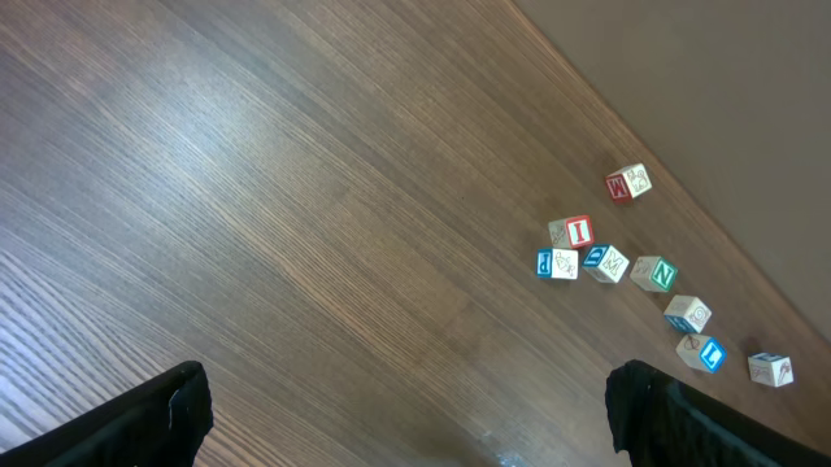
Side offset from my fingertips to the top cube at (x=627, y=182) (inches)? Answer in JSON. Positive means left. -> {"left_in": -9.0}
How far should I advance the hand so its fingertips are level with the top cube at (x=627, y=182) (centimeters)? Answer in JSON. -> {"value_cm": 36.8}
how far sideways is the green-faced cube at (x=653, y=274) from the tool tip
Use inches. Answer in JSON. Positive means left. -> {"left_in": -10.2}
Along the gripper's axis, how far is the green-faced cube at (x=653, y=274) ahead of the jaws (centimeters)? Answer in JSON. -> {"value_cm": 32.5}
